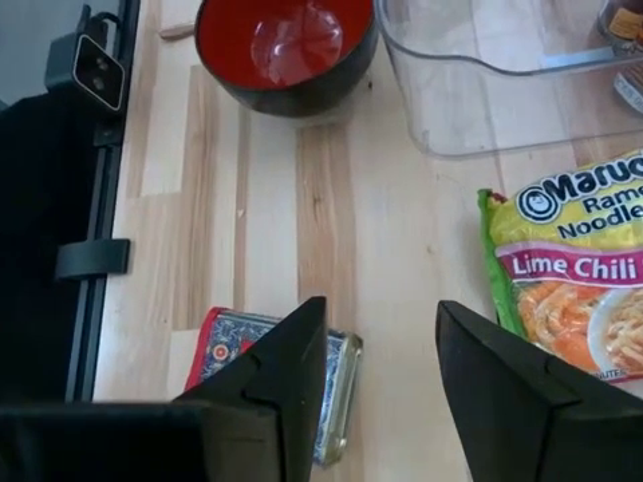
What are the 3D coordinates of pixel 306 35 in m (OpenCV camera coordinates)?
(-0.010, -0.141, 0.299)

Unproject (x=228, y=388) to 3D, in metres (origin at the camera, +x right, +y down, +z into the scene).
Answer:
(-0.013, 0.021, 0.062)

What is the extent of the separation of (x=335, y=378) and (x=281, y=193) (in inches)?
5.44

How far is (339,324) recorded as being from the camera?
0.26 metres

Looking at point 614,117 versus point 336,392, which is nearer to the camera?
point 336,392

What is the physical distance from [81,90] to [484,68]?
278mm

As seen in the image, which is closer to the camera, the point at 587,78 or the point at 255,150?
the point at 587,78

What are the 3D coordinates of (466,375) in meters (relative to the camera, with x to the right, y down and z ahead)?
(0.028, 0.026, 0.083)

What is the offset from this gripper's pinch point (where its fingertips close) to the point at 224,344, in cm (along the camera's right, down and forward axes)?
(-6.7, 3.6, 12.3)

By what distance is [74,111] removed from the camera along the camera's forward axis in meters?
0.33

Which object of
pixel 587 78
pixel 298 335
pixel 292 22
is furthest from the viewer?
pixel 292 22

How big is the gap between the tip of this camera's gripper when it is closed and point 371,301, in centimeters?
15.7

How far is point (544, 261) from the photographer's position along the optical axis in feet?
0.70

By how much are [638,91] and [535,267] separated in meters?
0.10

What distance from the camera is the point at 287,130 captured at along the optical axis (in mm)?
317

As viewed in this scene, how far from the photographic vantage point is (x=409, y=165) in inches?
11.20

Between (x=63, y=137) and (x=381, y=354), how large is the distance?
340 millimetres

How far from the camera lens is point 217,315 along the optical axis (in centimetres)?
23.9

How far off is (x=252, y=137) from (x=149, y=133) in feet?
0.29

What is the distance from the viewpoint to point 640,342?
7.45 inches

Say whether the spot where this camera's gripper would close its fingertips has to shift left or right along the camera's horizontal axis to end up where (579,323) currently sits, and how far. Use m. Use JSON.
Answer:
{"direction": "right", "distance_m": 0.108}

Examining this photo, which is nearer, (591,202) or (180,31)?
(591,202)

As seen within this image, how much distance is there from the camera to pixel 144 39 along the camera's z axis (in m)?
0.38

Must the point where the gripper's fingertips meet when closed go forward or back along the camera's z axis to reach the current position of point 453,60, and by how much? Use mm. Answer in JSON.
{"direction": "forward", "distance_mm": 68}

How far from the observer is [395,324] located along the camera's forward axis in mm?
256

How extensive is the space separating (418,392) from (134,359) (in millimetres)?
185

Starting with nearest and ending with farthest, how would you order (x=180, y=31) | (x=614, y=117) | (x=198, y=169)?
(x=614, y=117) < (x=198, y=169) < (x=180, y=31)
